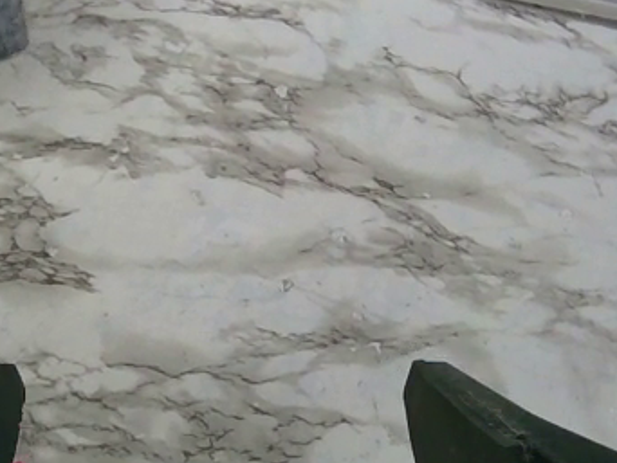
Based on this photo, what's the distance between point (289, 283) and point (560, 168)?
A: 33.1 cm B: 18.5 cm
B: 18.5 cm
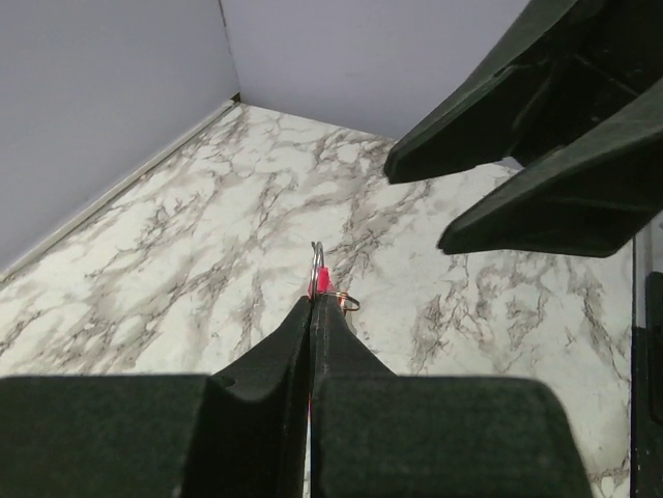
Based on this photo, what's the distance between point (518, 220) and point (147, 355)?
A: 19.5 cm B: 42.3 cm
B: 42.3 cm
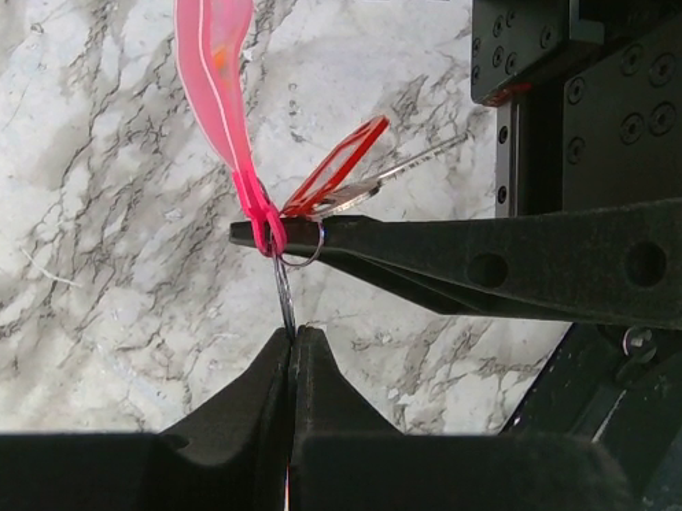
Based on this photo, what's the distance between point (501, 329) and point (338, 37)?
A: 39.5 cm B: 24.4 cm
B: 24.4 cm
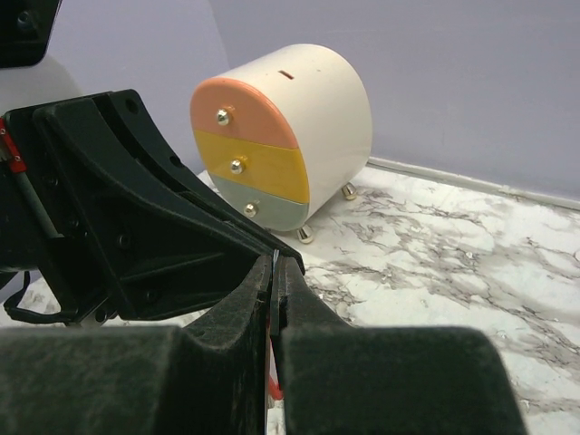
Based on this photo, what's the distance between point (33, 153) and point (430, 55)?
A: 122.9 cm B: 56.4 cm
B: 56.4 cm
